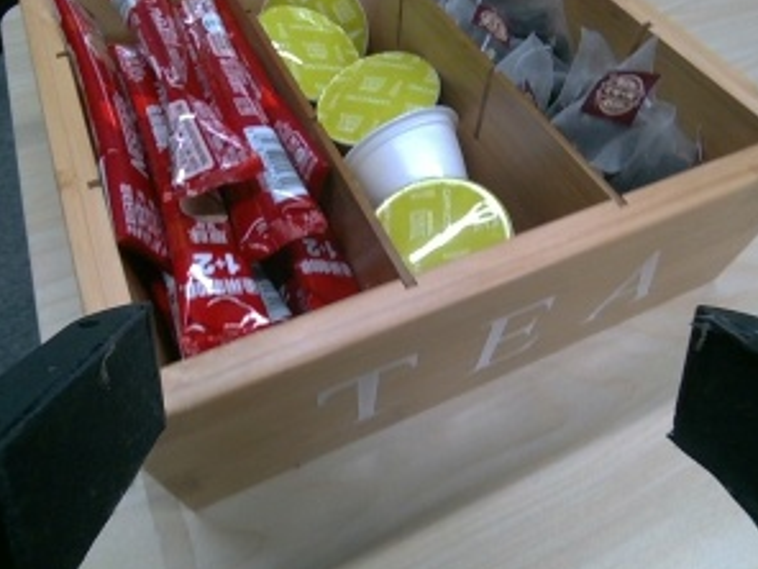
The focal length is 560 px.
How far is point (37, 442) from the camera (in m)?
0.062
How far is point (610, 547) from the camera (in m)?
0.181
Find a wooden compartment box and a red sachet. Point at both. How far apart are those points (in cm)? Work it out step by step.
Wooden compartment box: pixel (336, 372), depth ≈ 14.7 cm
Red sachet: pixel (121, 162), depth ≈ 16.6 cm
Gap in the image plane ≈ 8.9 cm
Depth gap = 16.6 − 14.7 = 1.9 cm
Total distance = √(gap in the image plane² + depth gap²) = √(8.9² + 1.9²) = 9.1 cm
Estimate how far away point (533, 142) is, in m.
0.192
